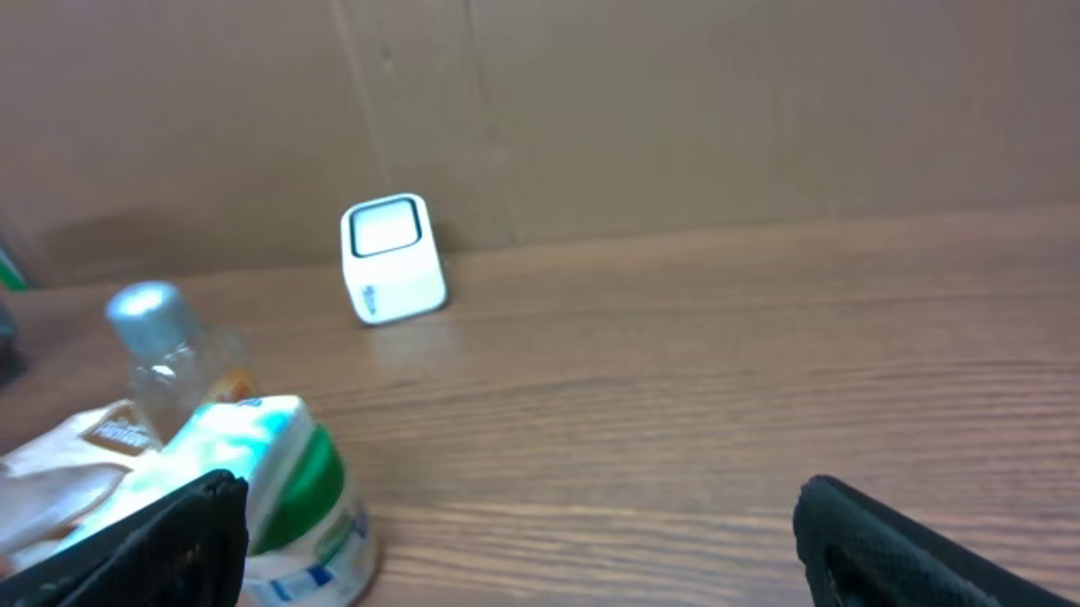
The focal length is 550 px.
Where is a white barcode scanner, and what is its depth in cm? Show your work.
Position in the image: (392, 268)
Edges: (342, 270), (434, 247)
Apparent size = √((434 − 342)² + (270 − 247)²) = 95 px
True size ≈ 8.9 cm
Distance = focal length × true size ÷ apparent size = 550 × 8.9 ÷ 95 = 51.5 cm
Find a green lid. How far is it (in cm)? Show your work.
Position in the image: (313, 489)
Edges: (283, 487), (328, 510)
Apparent size = √((328 − 283)² + (510 − 487)²) = 51 px
True size ≈ 2.4 cm
Distance = focal length × true size ÷ apparent size = 550 × 2.4 ÷ 51 = 25.9 cm
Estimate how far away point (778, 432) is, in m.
0.331
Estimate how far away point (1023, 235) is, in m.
0.476
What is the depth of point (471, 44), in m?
0.549
